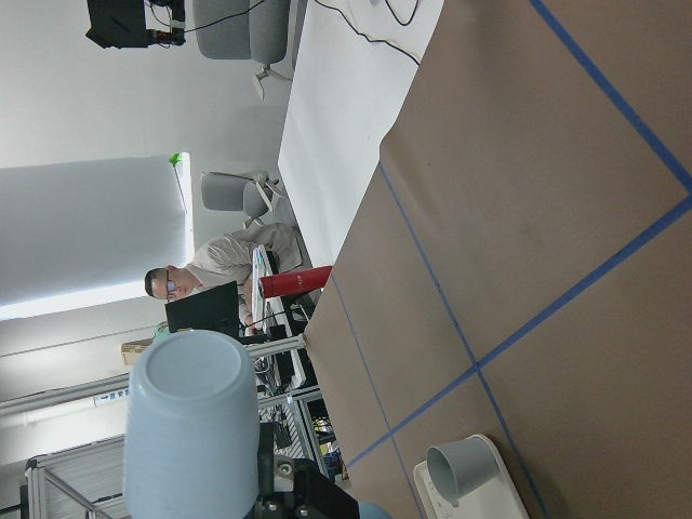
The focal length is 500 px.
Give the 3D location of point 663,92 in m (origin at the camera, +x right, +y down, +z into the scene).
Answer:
(0.263, -0.138, 0.415)

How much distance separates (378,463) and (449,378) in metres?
0.449

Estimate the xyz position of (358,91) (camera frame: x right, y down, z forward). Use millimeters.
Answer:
(26, -389, 1167)

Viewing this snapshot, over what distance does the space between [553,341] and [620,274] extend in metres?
0.128

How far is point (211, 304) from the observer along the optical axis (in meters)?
2.245

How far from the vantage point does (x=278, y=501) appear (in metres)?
0.290

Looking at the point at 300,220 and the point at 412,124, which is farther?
the point at 300,220

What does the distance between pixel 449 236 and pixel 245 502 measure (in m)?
0.531

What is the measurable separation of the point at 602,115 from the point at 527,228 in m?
0.156

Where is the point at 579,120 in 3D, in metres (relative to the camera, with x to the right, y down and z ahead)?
(0.230, -0.137, 0.497)

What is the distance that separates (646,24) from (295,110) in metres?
1.273

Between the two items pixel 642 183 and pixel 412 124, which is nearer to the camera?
pixel 642 183

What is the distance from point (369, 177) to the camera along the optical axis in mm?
1186

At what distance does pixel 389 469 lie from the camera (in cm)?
109.2

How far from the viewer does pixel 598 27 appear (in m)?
0.460

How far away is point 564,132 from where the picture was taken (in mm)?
514

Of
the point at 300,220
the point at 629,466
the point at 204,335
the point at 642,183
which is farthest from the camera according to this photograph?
the point at 300,220

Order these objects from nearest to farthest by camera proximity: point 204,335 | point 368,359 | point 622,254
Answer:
point 204,335, point 622,254, point 368,359

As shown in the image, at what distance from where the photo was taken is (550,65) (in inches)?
20.37

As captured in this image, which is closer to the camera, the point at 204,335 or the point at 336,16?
the point at 204,335

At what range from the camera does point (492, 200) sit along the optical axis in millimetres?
636

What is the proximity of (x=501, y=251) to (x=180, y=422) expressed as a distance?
1.631 feet

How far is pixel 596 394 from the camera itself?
53.2 centimetres
